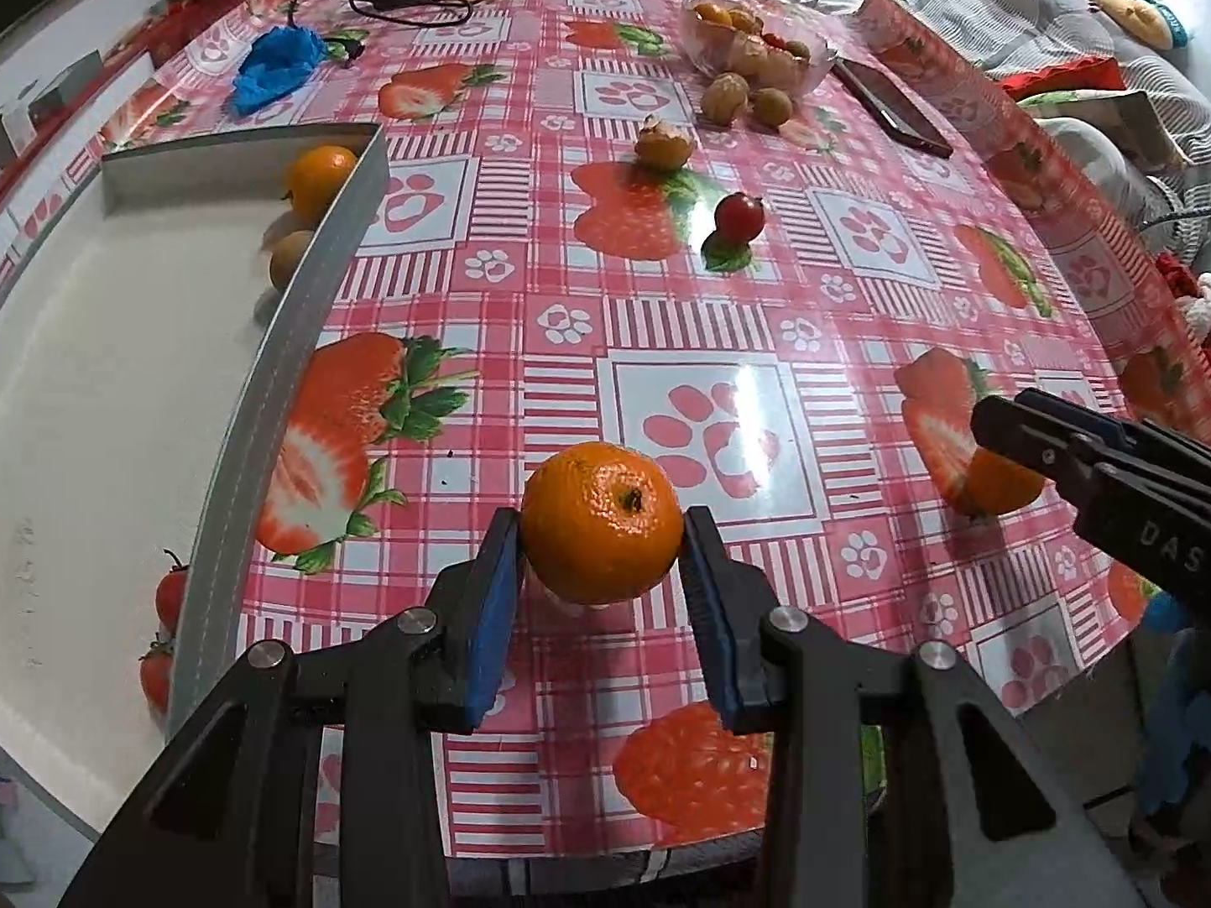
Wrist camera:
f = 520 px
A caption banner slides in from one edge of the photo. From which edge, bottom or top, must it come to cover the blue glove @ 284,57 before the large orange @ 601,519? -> top
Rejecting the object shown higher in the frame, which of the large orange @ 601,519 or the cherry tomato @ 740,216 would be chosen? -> the large orange
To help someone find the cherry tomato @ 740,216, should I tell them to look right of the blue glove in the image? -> yes
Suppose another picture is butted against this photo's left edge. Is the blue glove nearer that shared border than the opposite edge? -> yes
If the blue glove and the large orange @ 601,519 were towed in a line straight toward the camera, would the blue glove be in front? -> no
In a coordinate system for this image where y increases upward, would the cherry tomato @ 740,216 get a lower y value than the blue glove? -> yes
